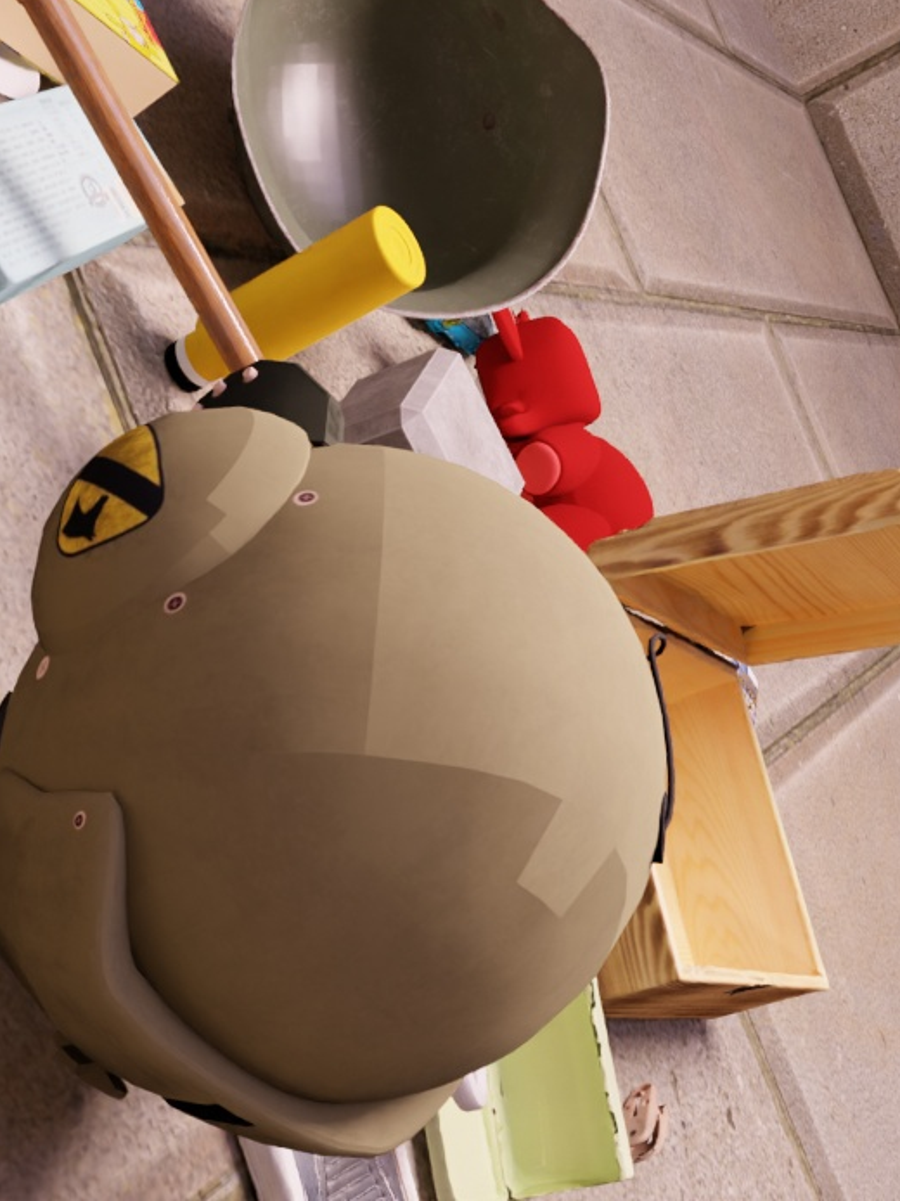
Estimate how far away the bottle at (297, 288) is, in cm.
80.5
